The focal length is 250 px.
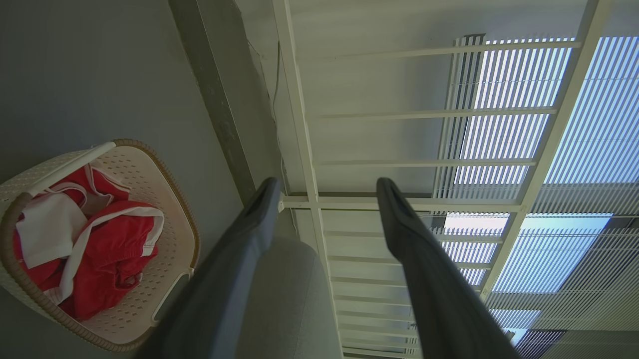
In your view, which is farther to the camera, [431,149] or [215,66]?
[431,149]

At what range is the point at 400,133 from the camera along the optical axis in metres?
0.91

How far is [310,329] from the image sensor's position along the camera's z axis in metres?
0.59

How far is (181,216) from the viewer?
1.522 ft

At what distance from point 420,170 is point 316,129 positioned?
17.93 inches

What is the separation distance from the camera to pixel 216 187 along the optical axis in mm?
771

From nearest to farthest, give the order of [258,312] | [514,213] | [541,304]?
[258,312], [514,213], [541,304]

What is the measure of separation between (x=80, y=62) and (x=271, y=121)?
679 mm

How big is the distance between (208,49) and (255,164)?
0.39 m

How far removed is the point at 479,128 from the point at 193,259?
0.93 meters

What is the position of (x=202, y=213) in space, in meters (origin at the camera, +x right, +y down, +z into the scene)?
(-0.332, 0.120, 0.701)

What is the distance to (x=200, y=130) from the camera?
0.70 meters

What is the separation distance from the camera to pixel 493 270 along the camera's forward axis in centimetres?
104.1

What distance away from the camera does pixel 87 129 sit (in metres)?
0.41

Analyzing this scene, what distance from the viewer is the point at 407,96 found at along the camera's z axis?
845 millimetres

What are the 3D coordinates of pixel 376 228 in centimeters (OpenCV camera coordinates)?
(29.1, 28.3, 121.2)

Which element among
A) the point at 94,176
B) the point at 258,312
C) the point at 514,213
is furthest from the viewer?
the point at 514,213

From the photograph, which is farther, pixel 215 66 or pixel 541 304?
pixel 541 304

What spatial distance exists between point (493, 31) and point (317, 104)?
0.59 metres

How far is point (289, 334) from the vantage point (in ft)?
1.77

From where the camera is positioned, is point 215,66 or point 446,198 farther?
point 446,198

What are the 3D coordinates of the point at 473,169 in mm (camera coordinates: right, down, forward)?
(588, -10, 915)

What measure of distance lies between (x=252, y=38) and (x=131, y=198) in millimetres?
692
